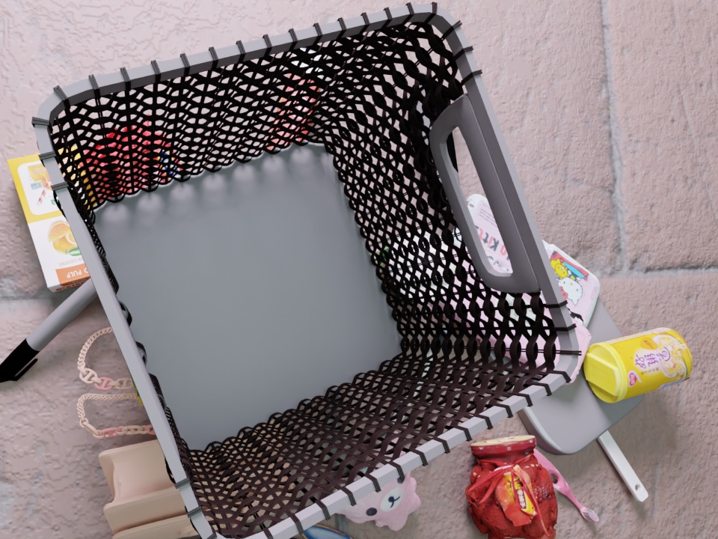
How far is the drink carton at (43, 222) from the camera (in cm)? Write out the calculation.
Edges: (28, 155), (70, 288)
True span ≈ 12.5 cm
Span in pixels = √((70 - 28)² + (288 - 155)²) = 139 px
Focal length ≈ 690 px
Distance from the camera = focal length × true span / span in pixels = 690 × 12.5 / 139 = 62.1 cm
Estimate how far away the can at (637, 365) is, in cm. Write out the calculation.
Edges: (584, 377), (690, 352)
True span ≈ 12.3 cm
Span in pixels = √((690 - 584)² + (377 - 352)²) = 109 px
Distance from the camera = focal length × true span / span in pixels = 690 × 12.3 / 109 = 77.9 cm
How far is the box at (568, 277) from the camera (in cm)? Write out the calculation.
Edges: (467, 198), (583, 360)
True span ≈ 22.2 cm
Span in pixels = √((583 - 467)² + (360 - 198)²) = 199 px
Distance from the camera = focal length × true span / span in pixels = 690 × 22.2 / 199 = 77.0 cm
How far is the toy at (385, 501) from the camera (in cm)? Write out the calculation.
Edges: (346, 517), (415, 479)
True span ≈ 7.9 cm
Span in pixels = √((415 - 346)² + (517 - 479)²) = 79 px
Distance from the camera = focal length × true span / span in pixels = 690 × 7.9 / 79 = 69.0 cm
